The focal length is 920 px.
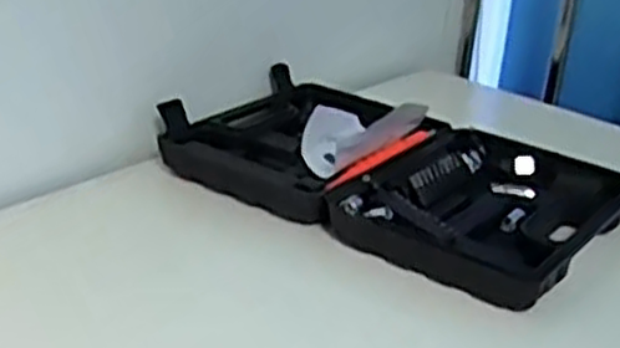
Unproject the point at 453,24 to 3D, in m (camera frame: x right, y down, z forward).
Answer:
(0.174, -0.182, 1.117)

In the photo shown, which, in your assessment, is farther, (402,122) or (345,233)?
(402,122)

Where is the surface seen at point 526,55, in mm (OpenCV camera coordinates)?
(268, -147, 1141)

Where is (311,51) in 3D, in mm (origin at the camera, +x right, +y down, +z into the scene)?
(2, -160, 1200)

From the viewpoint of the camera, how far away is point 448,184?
28.87 inches

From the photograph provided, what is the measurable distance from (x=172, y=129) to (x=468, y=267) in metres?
0.290

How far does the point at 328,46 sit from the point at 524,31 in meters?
0.248

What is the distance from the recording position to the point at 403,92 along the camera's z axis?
117.2 cm

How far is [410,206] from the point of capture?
0.663 metres

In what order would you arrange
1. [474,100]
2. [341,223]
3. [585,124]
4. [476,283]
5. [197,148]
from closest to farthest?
[476,283] < [341,223] < [197,148] < [585,124] < [474,100]

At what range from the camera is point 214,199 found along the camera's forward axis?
72.0 cm

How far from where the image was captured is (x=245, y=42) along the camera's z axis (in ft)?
3.004

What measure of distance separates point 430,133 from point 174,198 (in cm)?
24.1

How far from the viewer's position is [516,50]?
1.152 m

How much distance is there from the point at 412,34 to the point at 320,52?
12.5 centimetres

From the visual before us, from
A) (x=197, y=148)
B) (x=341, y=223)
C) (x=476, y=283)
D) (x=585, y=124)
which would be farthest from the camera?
(x=585, y=124)

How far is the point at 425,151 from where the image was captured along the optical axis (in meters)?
0.783

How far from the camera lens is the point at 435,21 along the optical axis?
1.122 m

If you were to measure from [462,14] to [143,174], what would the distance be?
528mm

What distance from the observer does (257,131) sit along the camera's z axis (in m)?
0.797

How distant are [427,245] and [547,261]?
79mm

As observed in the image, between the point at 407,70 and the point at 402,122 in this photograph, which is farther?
the point at 407,70

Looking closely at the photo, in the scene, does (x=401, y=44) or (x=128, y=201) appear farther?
(x=401, y=44)
